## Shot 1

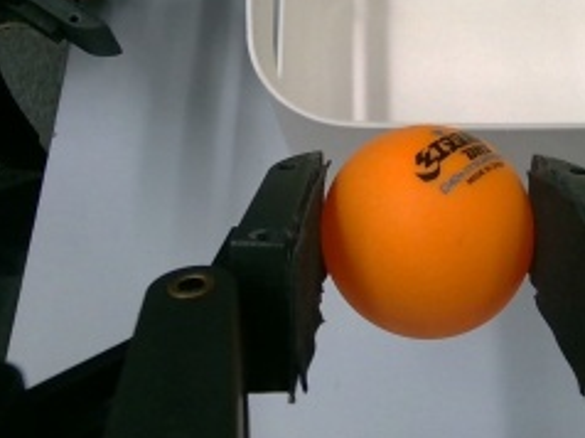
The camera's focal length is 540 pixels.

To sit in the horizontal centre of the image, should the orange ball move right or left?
left

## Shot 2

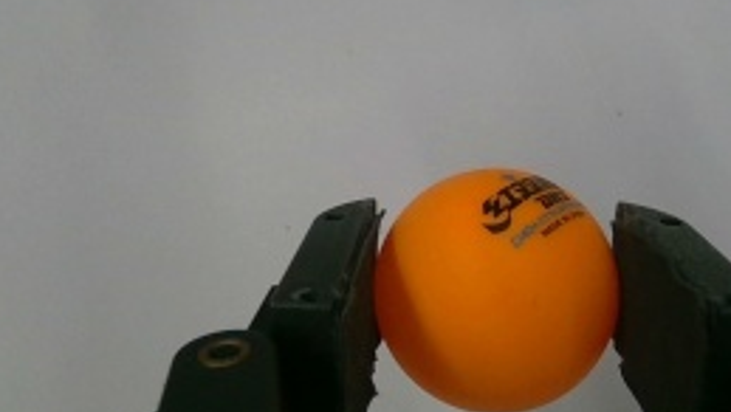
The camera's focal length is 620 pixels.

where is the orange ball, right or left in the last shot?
right

